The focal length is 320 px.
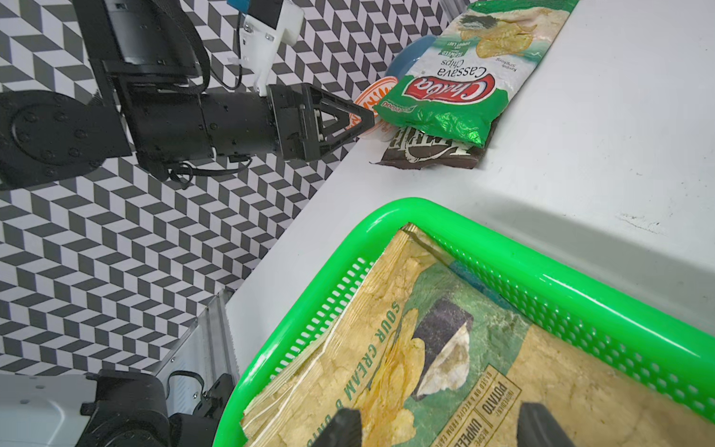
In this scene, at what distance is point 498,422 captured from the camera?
147mm

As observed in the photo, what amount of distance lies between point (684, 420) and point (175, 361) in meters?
0.709

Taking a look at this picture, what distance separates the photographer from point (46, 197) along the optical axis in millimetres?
532

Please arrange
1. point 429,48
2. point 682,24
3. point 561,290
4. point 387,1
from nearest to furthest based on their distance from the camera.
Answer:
1. point 561,290
2. point 682,24
3. point 429,48
4. point 387,1

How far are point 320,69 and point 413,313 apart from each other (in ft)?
1.701

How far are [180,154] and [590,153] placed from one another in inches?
15.30

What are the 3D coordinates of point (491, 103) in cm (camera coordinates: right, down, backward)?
(16.9, -14.0, -37.6)

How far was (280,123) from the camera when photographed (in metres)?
0.339

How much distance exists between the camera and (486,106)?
375mm

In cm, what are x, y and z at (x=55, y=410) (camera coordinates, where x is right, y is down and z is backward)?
(-24.6, 14.6, -31.3)

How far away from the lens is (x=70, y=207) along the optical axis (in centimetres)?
54.5

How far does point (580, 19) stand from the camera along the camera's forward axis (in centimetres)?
38.9

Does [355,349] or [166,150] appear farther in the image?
[166,150]

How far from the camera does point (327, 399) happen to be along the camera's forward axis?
24.3 cm

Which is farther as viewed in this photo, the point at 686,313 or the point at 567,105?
the point at 567,105

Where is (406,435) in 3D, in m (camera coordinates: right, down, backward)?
(0.029, 0.113, -0.175)

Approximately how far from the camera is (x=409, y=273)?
241 millimetres

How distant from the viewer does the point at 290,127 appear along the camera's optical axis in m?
0.344

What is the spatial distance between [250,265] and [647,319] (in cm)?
65.3

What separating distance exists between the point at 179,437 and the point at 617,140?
21.03 inches

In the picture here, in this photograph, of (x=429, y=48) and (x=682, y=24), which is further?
(x=429, y=48)

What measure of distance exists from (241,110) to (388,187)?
0.219 metres

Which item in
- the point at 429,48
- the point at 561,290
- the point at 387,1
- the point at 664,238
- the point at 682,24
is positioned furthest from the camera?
the point at 387,1
